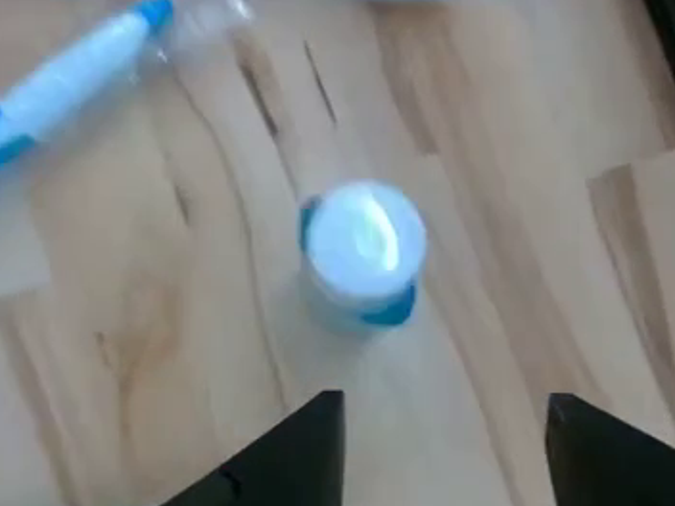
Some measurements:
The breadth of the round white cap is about 0.9 inches.
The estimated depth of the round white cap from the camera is 4.5 inches.
